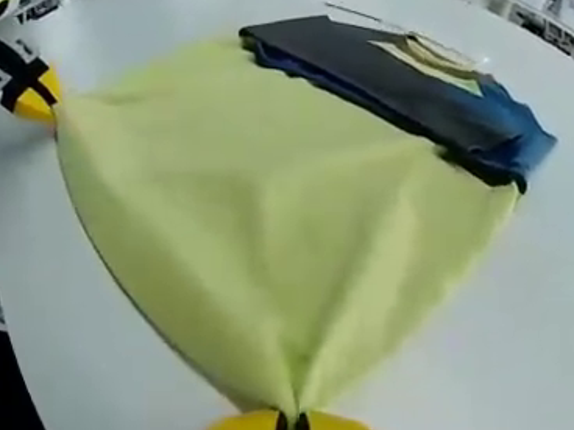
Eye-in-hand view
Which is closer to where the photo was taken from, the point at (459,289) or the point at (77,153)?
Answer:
point at (459,289)
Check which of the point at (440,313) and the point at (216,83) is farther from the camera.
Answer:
point at (216,83)
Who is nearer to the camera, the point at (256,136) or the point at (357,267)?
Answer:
point at (357,267)
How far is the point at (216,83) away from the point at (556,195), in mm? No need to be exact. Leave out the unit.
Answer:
303
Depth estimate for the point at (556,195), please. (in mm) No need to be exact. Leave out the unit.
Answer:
205
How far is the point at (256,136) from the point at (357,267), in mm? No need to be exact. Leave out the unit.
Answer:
114
